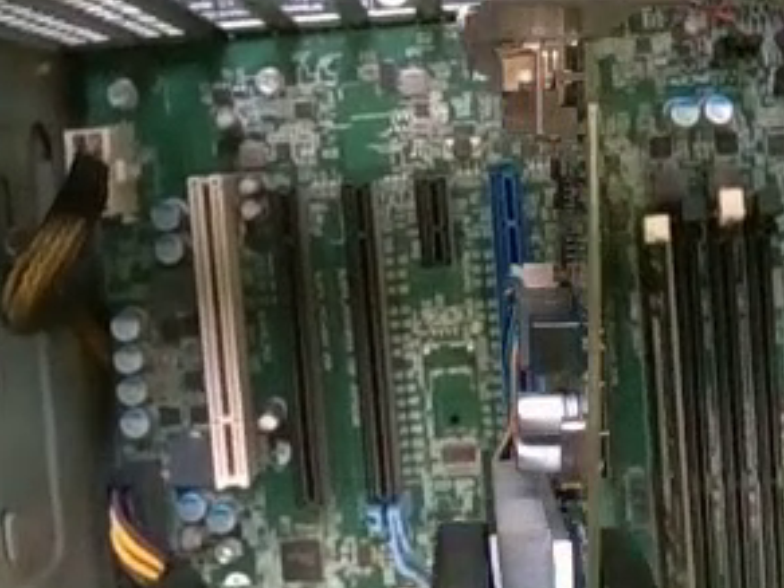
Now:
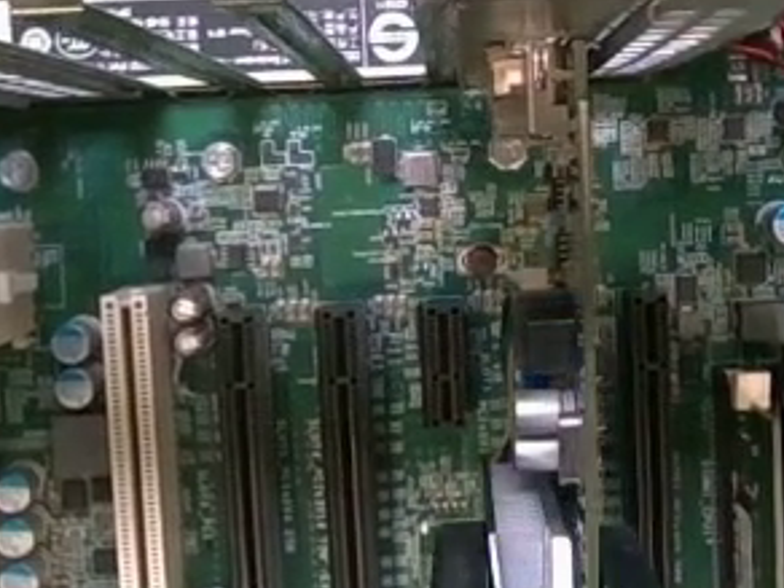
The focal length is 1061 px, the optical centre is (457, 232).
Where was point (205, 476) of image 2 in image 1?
[263, 315]
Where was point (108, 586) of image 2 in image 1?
[196, 398]
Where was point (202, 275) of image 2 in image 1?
[258, 166]
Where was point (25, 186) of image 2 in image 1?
[128, 105]
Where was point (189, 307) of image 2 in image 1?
[251, 185]
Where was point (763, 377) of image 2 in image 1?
[663, 217]
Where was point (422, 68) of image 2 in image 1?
[414, 10]
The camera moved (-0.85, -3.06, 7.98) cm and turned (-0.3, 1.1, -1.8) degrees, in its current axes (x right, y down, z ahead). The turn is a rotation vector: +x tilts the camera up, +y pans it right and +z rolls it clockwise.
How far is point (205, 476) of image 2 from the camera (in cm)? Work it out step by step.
Match in image 1: (263, 315)
Lens distortion: small
Corrected for the turn = (263, 315) rotated by (0.3, -1.1, 1.8) degrees = (240, 303)
Parallax in y = 303 - 476 = -173 px
Pixels from centre = 303 - 232 = 71 px
Depth = (focal length × move down - pixels from centre × move ahead) / parallax = (1061 × (-3.06) - 71 × 7.98) / (-173) = (-3246.66 - 566.58) / (-173) = -3813.24 / (-173) = 22.0 cm
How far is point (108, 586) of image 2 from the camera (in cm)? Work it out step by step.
Match in image 1: (196, 398)
Lens distortion: small
Corrected for the turn = (196, 398) rotated by (0.3, -1.1, 1.8) degrees = (169, 384)
Parallax in y = 384 - 586 = -202 px
Pixels from centre = 384 - 232 = 152 px
Depth = (focal length × move down - pixels from centre × move ahead) / parallax = (1061 × (-3.06) - 152 × 7.98) / (-202) = (-3246.66 - 1212.96) / (-202) = -4459.62 / (-202) = 22.1 cm
